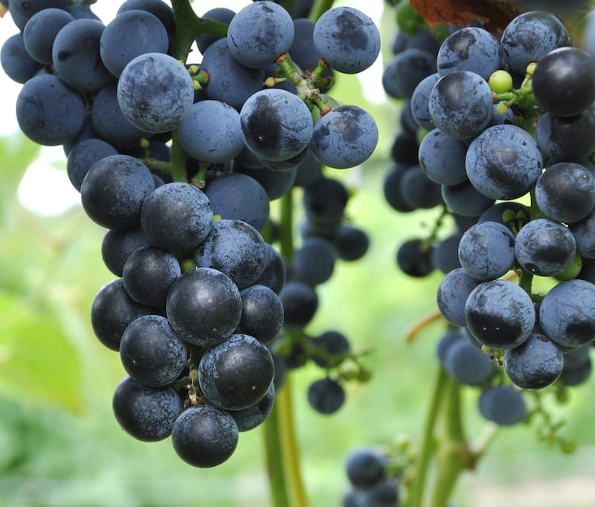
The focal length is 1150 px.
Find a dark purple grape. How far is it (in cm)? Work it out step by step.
Position in the image: (236, 372)
Edge pixels: (206, 397), (267, 348)
Apparent span = sqrt((267 - 206)^2 + (397 - 348)^2) = 78 px
Real span: about 1.6 cm
Distance from the camera = focal length * real span / apparent span = 1150 * 1.6 / 78 = 23.6 cm
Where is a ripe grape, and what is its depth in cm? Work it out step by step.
Position in the image: (204, 435)
Edge pixels: (172, 435), (238, 436)
Apparent span = sqrt((238 - 172)^2 + (436 - 435)^2) = 66 px
Real span: about 1.4 cm
Distance from the camera = focal length * real span / apparent span = 1150 * 1.4 / 66 = 24.4 cm
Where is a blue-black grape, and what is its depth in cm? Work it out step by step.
Position in the image: (503, 162)
Edge pixels: (468, 150), (541, 173)
Apparent span = sqrt((541 - 468)^2 + (173 - 150)^2) = 77 px
Real span: about 1.6 cm
Distance from the camera = focal length * real span / apparent span = 1150 * 1.6 / 77 = 23.9 cm
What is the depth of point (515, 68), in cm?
24.6
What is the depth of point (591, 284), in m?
0.240
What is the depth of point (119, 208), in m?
0.244
